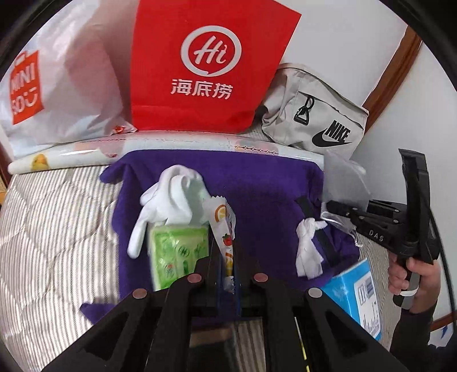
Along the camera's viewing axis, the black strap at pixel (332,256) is 24.2 centimeters out.
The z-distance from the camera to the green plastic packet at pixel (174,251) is 13.8 centimeters.
